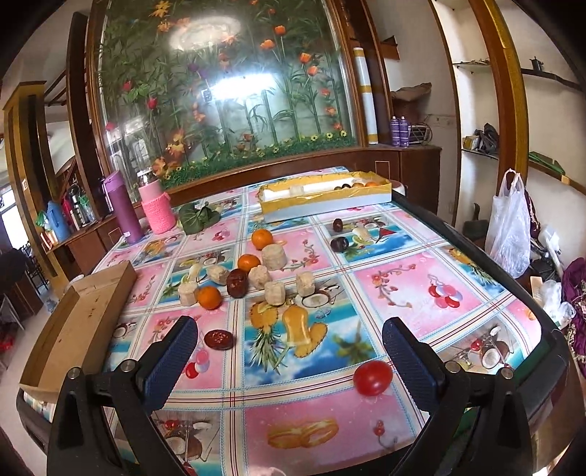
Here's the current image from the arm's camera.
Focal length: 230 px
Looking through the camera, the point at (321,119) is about 133.7 cm away.
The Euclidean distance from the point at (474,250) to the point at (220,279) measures 37.6 cm.
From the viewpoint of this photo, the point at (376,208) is 44.2 cm away.
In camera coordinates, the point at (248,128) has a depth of 129.3 cm.
